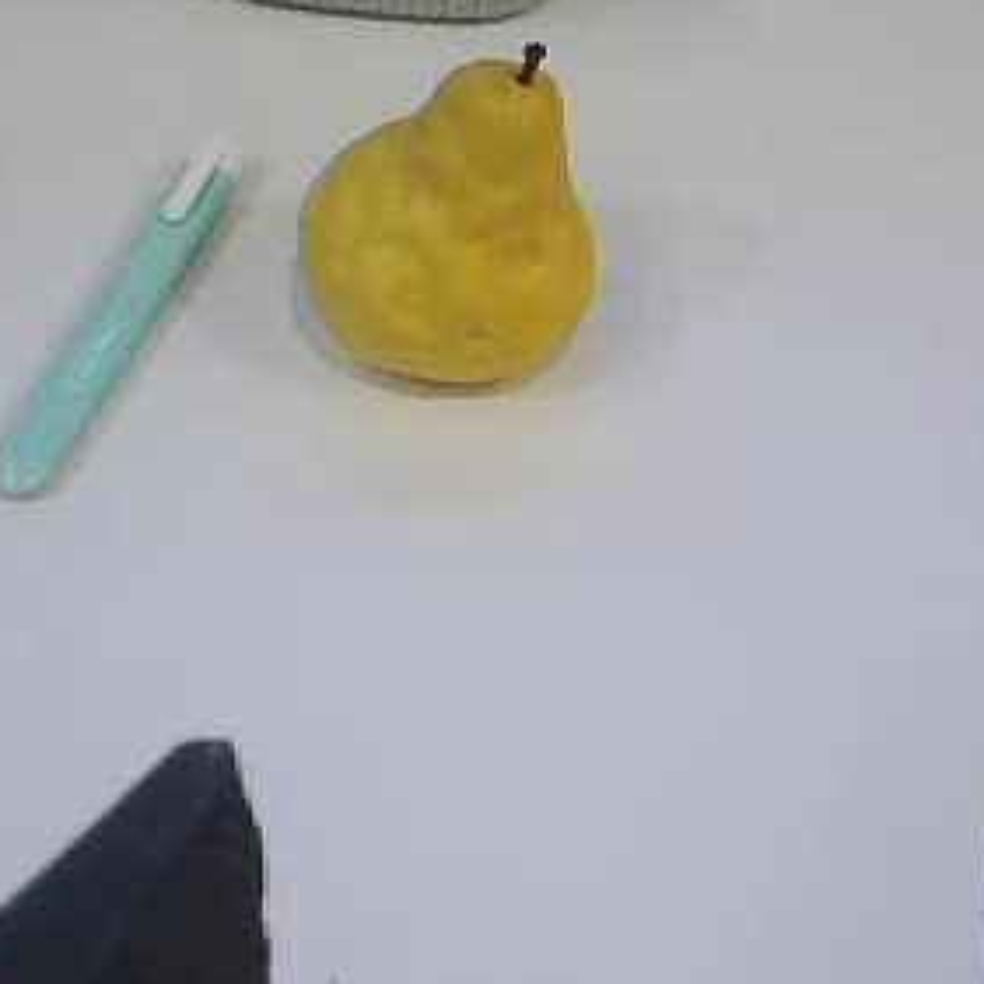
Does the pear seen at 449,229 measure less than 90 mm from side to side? yes
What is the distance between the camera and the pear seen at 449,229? It's roughly 16.0 in from the lens.
